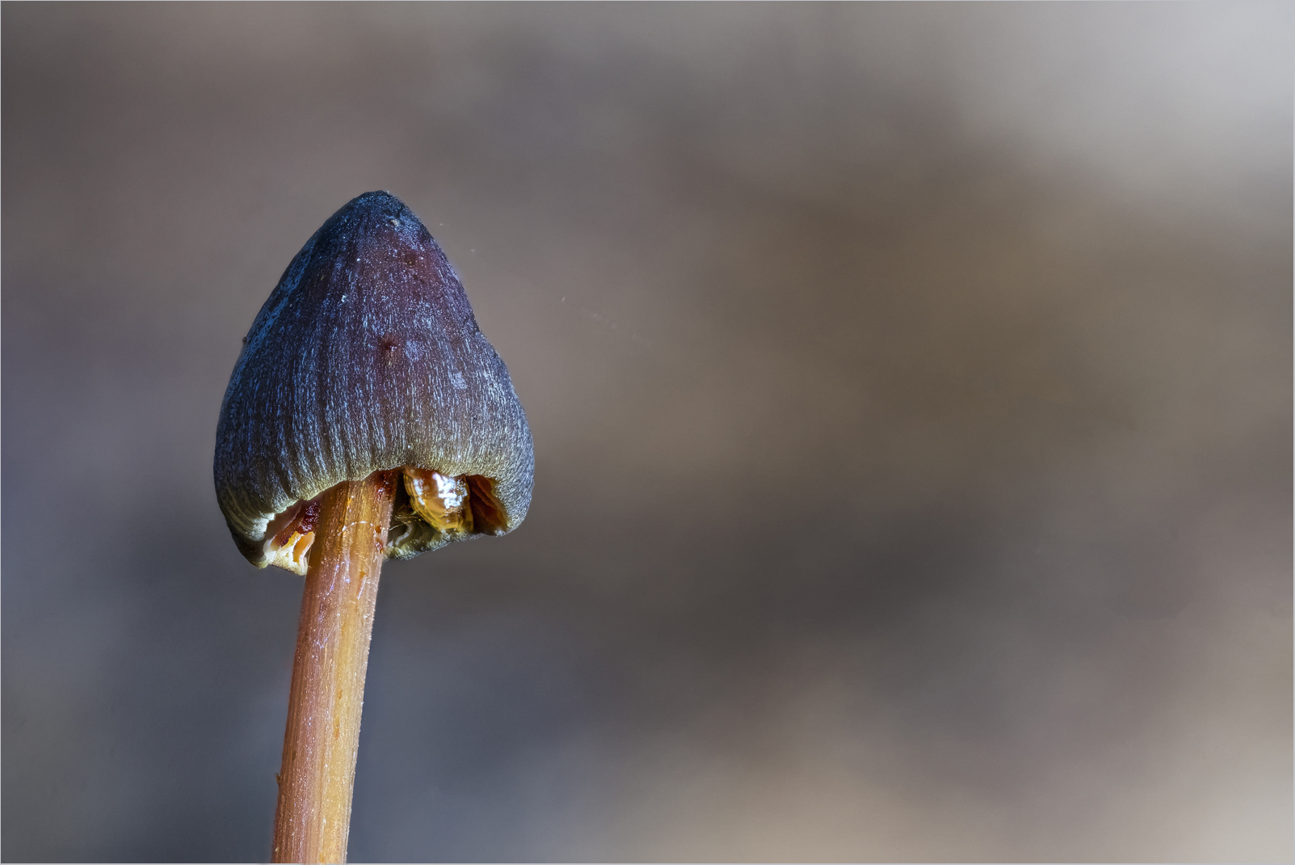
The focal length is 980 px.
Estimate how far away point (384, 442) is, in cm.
3.7
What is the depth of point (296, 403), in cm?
3.7
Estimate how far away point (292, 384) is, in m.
0.037
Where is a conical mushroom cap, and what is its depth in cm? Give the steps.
Pixel: (368, 386)
Opposite edges: (303, 566), (391, 195)
Size in pixels = sqrt((391 - 303)^2 + (566 - 195)^2) = 381 px
Physical size: about 1.5 cm
Depth = focal length * physical size / size in pixels = 980 * 1.5 / 381 = 3.9 cm
